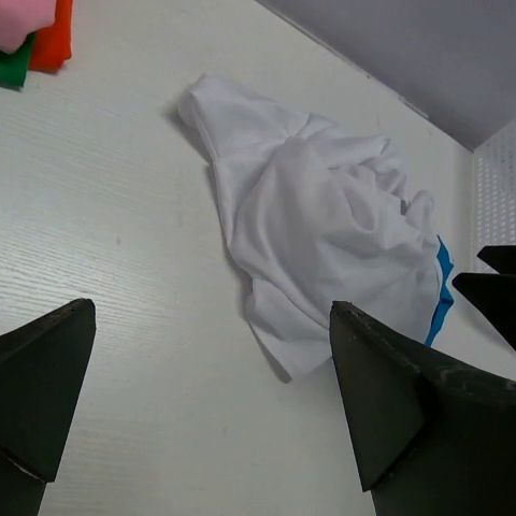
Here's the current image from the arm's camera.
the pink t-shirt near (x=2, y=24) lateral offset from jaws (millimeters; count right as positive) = -154
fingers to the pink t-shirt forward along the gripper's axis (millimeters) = 234
